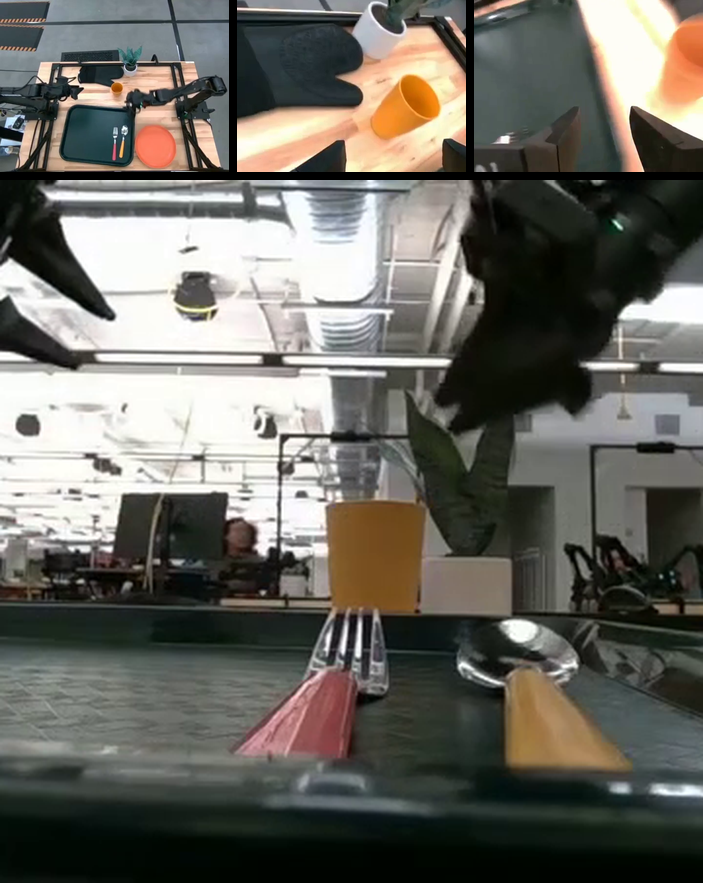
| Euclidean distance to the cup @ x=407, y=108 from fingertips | 21.1 centimetres |
